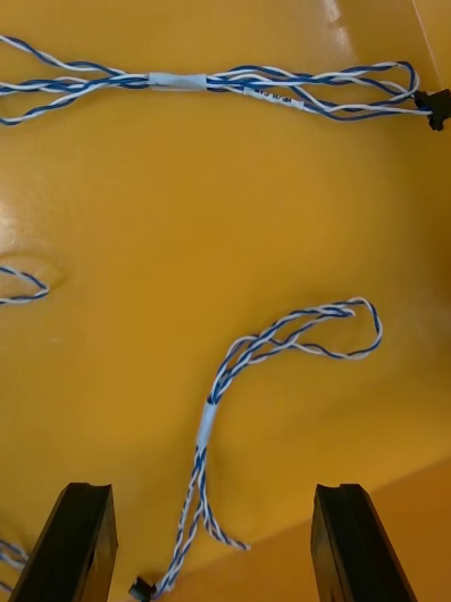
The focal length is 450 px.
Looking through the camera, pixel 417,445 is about 19.2 cm away.
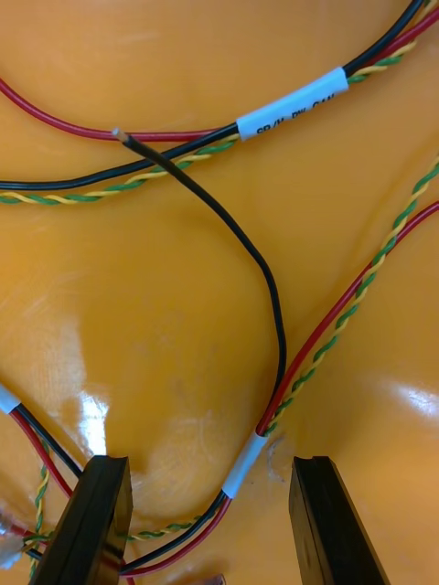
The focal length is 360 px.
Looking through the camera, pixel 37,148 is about 8.0 cm away.
